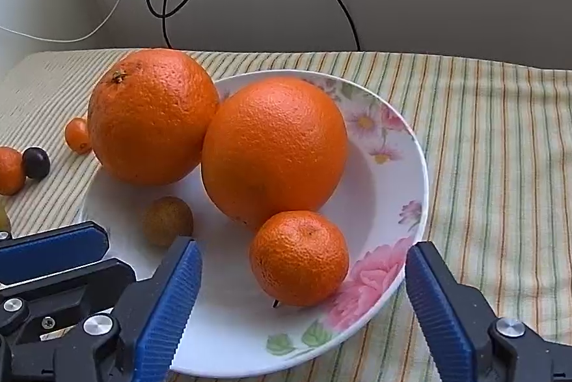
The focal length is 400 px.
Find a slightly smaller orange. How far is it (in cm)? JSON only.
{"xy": [298, 251], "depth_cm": 14.1}
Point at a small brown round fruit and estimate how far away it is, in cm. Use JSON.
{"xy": [168, 220], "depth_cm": 19.6}
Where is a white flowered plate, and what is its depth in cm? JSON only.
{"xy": [237, 334], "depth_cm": 14.8}
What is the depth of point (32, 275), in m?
0.135
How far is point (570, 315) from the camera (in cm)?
13.8
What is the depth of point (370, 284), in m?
0.145
